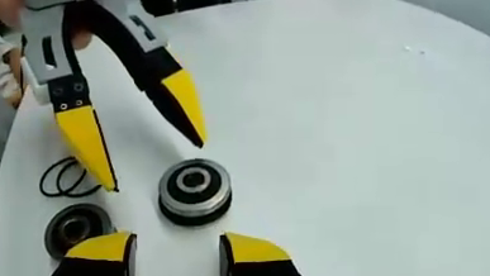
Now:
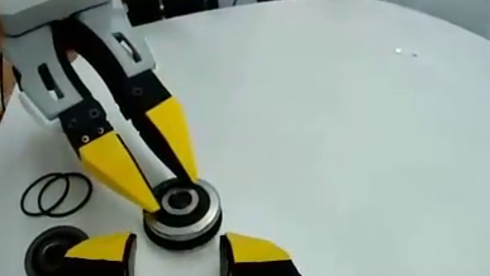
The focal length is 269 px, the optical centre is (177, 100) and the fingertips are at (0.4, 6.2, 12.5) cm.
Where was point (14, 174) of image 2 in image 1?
[34, 155]
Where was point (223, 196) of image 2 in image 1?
[232, 178]
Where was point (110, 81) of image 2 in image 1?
[126, 58]
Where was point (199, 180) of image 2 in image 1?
[211, 162]
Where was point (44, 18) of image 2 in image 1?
out of view
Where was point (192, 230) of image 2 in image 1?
[204, 207]
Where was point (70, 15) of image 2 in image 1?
out of view
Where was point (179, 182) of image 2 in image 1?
[193, 164]
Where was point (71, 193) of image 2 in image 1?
[89, 175]
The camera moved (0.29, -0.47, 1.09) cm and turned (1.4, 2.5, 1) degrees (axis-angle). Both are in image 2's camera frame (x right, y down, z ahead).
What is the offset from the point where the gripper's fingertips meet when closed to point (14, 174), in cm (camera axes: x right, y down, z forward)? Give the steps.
Same point in image 1: (34, 155)
Lens distortion: too large to triangulate
Depth ≈ 19.7 cm
Right of the camera ≈ -14.2 cm
Down from the camera ≈ 6.4 cm
From the fingertips = (right, down, depth) − fingertips = (-14.2, 6.4, 19.7) − (0.4, 6.2, 12.5) = (-14.6, 0.2, 7.2) cm
Between the fingers? no
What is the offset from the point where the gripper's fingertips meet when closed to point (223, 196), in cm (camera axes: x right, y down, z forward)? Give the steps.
Same point in image 1: (232, 178)
Lens distortion: too large to triangulate
Depth ≈ 15.6 cm
Right of the camera ≈ 2.8 cm
Down from the camera ≈ 5.9 cm
From the fingertips = (right, down, depth) − fingertips = (2.8, 5.9, 15.6) − (0.4, 6.2, 12.5) = (2.4, -0.3, 3.1) cm
Between the fingers? no
